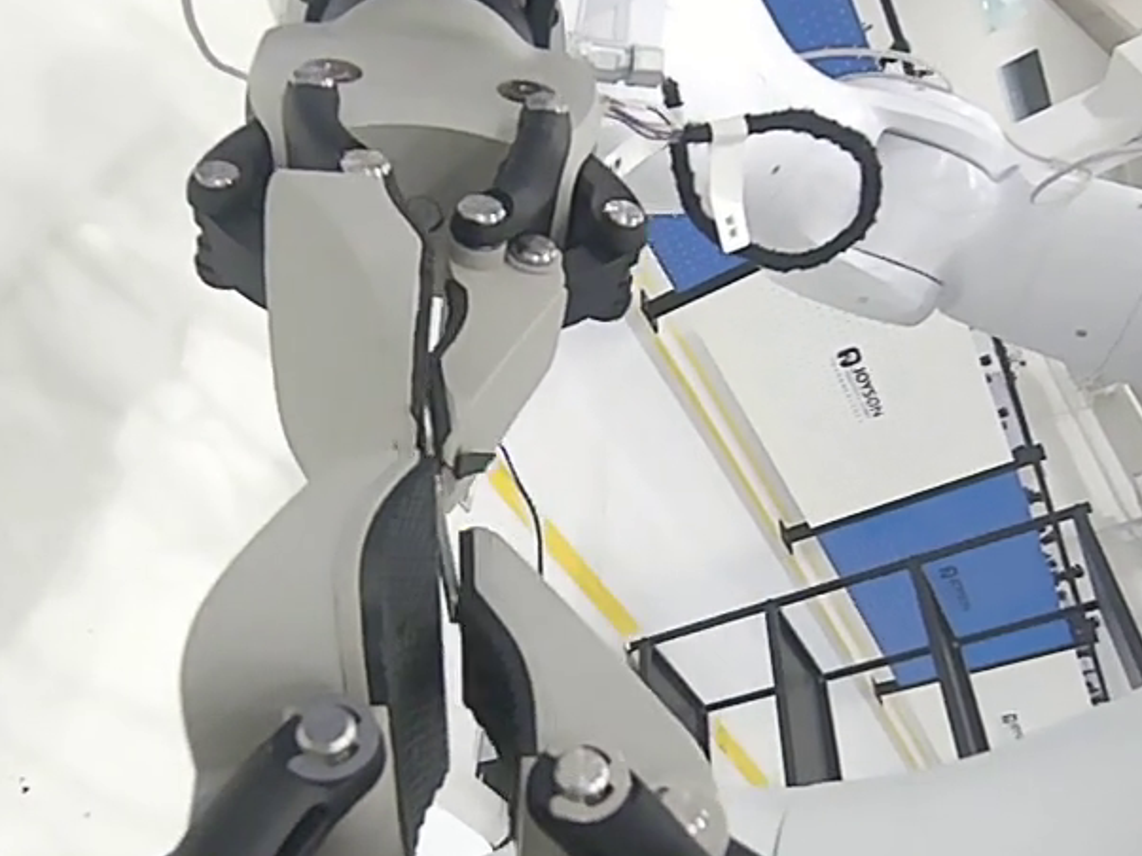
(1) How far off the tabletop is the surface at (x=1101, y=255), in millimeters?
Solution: ~344 millimeters.
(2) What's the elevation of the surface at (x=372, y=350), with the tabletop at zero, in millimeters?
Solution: ~187 millimeters.
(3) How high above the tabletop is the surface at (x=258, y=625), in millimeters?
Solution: ~183 millimeters.
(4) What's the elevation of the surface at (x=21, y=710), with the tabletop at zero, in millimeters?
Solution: ~0 millimeters.
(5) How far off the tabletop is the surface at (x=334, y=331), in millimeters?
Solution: ~181 millimeters.
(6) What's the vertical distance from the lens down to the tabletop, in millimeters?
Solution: ~249 millimeters.
